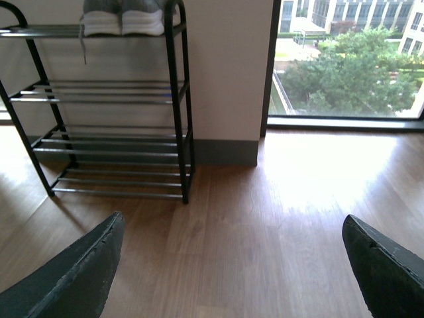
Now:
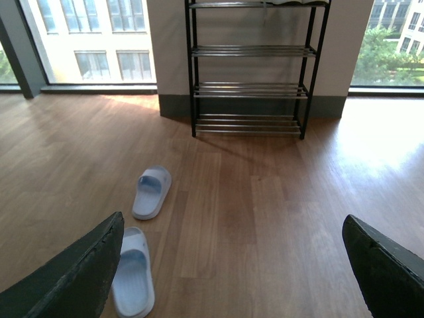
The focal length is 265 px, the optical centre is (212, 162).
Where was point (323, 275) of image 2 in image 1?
[321, 275]
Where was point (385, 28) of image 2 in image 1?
[387, 29]
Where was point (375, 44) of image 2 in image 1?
[376, 45]
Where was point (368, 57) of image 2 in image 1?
[366, 59]
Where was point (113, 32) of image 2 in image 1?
hidden
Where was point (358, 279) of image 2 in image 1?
on the gripper
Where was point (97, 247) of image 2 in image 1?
on the gripper
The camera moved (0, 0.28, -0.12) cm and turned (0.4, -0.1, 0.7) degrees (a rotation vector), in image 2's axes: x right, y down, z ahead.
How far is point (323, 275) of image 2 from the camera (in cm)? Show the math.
In image 1: (321, 275)
Lens distortion: small
Corrected for the turn = (321, 275) rotated by (-0.4, 0.1, -0.7) degrees = (323, 276)
Disparity in y = 276 - 275 = 1 px, too small to triangulate
Estimated depth: about 63.6 cm
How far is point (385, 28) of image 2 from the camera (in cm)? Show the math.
In image 1: (387, 29)
Lens distortion: small
Corrected for the turn = (387, 29) rotated by (-0.4, 0.1, -0.7) degrees = (385, 29)
Disparity in y = 29 - 28 = 1 px, too small to triangulate
Estimated depth: about 145.3 cm
